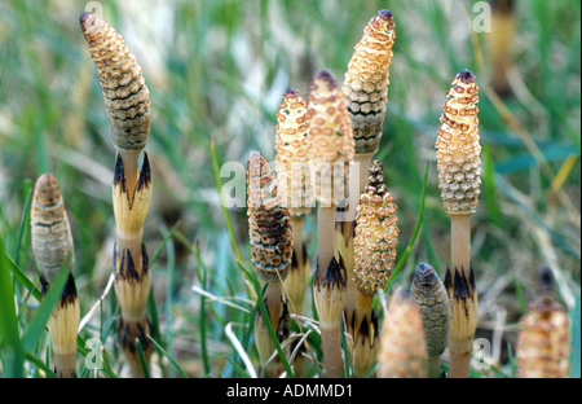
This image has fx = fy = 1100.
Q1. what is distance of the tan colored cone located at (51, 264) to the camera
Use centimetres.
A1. around 36.8 centimetres

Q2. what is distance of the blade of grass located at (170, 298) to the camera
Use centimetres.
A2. around 46.9 centimetres

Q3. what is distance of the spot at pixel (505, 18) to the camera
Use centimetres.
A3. around 63.0 centimetres

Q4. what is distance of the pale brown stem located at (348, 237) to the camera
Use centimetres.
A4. around 37.3 centimetres

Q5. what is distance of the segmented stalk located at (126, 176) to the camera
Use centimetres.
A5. around 37.2 centimetres

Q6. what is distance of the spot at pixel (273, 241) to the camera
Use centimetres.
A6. around 35.8 centimetres

